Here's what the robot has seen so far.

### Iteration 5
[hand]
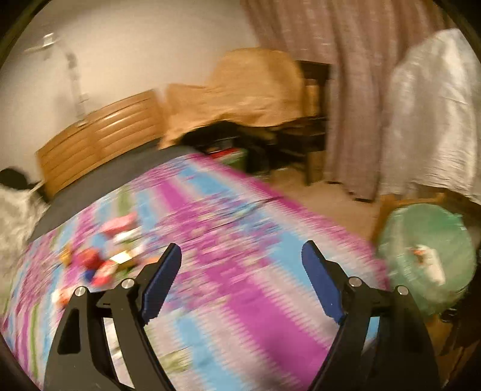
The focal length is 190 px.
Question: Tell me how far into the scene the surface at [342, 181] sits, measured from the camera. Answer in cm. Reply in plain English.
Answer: The surface at [342, 181] is at a depth of 130.1 cm.

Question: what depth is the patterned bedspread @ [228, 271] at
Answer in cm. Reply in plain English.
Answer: The patterned bedspread @ [228, 271] has a depth from the camera of 31.4 cm.

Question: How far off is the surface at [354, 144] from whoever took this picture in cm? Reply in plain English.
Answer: From the lens, the surface at [354, 144] is about 104.5 cm away.


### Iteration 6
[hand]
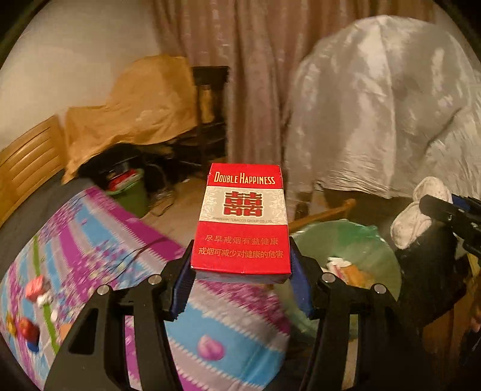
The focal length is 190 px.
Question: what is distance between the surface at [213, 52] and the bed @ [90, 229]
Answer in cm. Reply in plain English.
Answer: Taking depth into account, the surface at [213, 52] and the bed @ [90, 229] are 149.4 cm apart.


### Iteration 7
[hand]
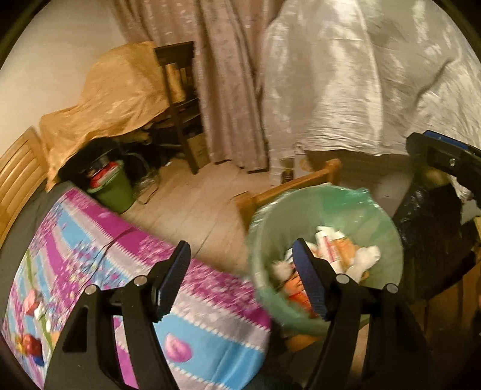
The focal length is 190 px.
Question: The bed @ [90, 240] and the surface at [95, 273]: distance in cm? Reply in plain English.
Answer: The vector from the bed @ [90, 240] to the surface at [95, 273] has a length of 11.3 cm.

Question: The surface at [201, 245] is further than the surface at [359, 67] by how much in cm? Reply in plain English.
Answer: Along the optical axis, the surface at [201, 245] is offset behind the surface at [359, 67] by 65.2 cm.


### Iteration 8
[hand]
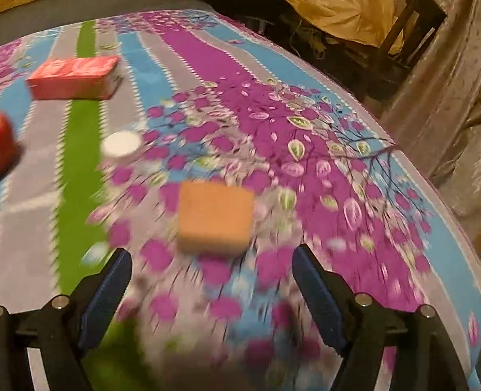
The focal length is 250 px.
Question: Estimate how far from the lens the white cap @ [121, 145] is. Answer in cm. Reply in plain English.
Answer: From where the picture was taken, the white cap @ [121, 145] is about 20.0 cm away.

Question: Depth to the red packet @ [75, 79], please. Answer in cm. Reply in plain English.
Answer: In this image, the depth of the red packet @ [75, 79] is roughly 22.6 cm.

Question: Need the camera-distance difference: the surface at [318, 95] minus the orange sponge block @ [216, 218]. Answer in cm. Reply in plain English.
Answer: Along the viewing axis, the surface at [318, 95] lies beyond the orange sponge block @ [216, 218] by 19.4 cm.

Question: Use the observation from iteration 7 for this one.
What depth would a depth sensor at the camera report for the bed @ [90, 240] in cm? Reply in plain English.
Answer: Relative to the camera, the bed @ [90, 240] sits at a depth of 34.3 cm.

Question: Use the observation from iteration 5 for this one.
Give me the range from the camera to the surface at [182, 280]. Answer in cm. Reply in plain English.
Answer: From where the picture was taken, the surface at [182, 280] is about 31.1 cm away.

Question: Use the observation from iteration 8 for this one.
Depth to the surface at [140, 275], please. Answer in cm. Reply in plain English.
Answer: The distance between the lens and the surface at [140, 275] is 14.0 cm.

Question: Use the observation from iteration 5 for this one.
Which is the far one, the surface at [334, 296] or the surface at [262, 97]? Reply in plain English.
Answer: Given the surface at [334, 296] and the surface at [262, 97], the farther one from the lens is the surface at [262, 97].

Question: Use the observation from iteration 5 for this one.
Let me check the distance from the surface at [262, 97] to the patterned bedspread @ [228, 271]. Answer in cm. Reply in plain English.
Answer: The distance of the surface at [262, 97] from the patterned bedspread @ [228, 271] is about 138.7 cm.

